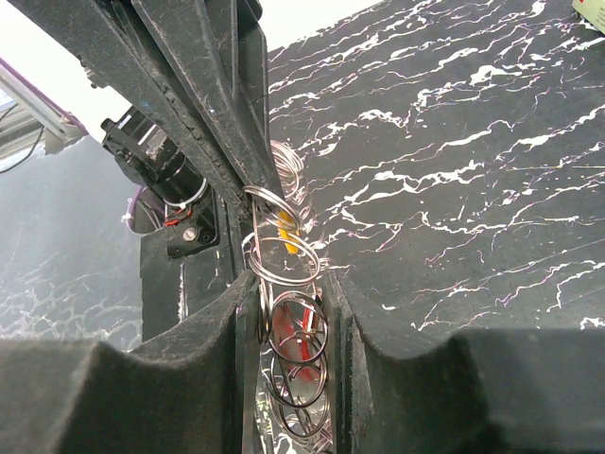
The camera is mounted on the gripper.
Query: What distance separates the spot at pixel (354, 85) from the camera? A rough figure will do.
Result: Approx. 0.53 m.
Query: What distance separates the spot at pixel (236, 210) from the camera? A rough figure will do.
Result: Approx. 0.12 m.
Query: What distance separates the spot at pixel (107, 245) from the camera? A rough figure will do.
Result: Approx. 0.52 m.
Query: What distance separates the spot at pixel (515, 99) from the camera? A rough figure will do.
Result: Approx. 0.43 m.
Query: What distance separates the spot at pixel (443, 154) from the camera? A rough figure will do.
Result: Approx. 0.42 m.
